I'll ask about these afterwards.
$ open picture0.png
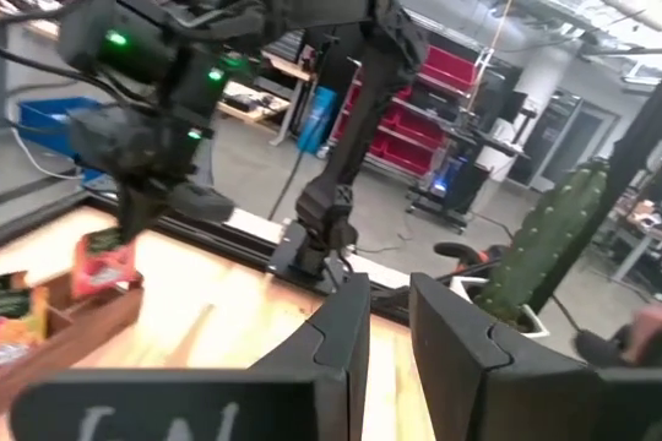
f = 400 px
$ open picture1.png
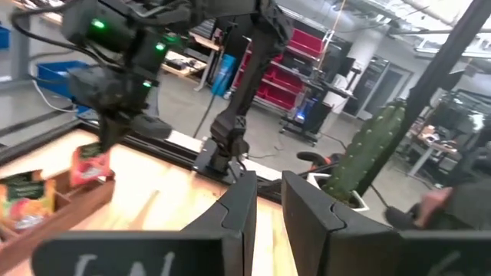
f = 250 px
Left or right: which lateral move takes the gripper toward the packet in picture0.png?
left
